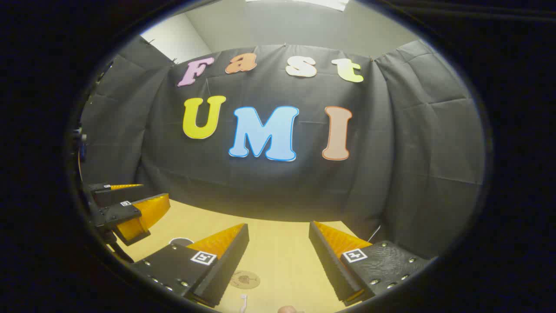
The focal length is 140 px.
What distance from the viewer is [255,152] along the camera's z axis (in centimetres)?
70.5

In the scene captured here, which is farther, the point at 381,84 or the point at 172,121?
the point at 172,121

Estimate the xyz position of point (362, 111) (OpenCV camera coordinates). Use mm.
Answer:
(476, -309, 632)

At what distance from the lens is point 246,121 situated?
0.709 m

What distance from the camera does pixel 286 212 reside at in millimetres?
708

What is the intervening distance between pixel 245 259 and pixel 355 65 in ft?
4.359

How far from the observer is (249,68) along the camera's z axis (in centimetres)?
70.5

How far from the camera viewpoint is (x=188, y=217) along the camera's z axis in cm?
53.1

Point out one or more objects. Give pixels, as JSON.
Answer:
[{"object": "coaster", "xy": [244, 279]}, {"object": "toothbrush", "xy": [243, 302]}]

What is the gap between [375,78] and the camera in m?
0.583

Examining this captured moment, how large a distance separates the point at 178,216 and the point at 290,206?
59.1cm

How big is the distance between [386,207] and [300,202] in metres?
0.502

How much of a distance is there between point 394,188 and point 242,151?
2.769ft

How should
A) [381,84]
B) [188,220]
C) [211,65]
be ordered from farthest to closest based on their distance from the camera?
[211,65], [381,84], [188,220]

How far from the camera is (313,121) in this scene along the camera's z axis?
2.170 ft

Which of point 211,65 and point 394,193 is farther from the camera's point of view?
point 211,65

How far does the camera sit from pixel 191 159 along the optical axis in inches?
28.77

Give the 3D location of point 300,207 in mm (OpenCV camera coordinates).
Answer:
(122, 279, 696)
